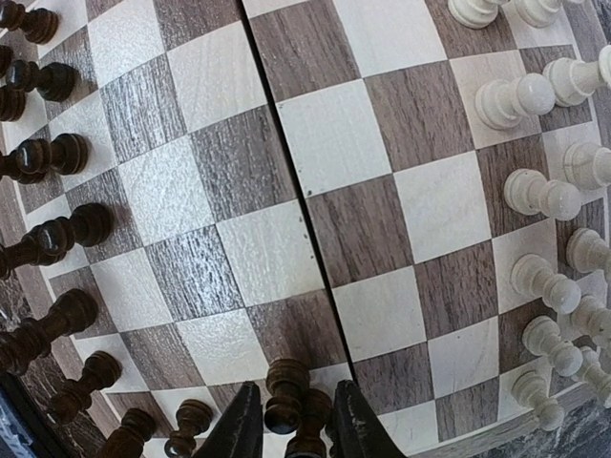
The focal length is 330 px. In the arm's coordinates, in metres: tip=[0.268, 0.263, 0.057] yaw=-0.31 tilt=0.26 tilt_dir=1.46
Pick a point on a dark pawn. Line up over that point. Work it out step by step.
Dark pawn: at (100, 372)
Spot straight below the gripper: (298, 386)
Offset right in the image ≈ -0.085 m
Offset up in the image ≈ -0.011 m, ignoring height (the point only appears above the landing spot because of the viewpoint)
Image right, in the arm's axes = (cos(yaw), sin(yaw)) = (cos(-0.31), sin(-0.31)) = (0.952, -0.305)
Image up, in the arm's axes = (-sin(yaw), cos(yaw)) = (0.305, 0.952)
Move = offset right × image right + offset up × image up = -0.085 × (0.952, -0.305) + (-0.011) × (0.305, 0.952) = (-0.084, 0.015) m
Goal = tip + move = (0.268, 0.263) + (-0.084, 0.015) = (0.184, 0.278) m
Distance to move = √((-0.084)² + 0.015²) = 0.085 m
Already lined up (within 0.02 m)? 0.085 ≥ 0.02, so no
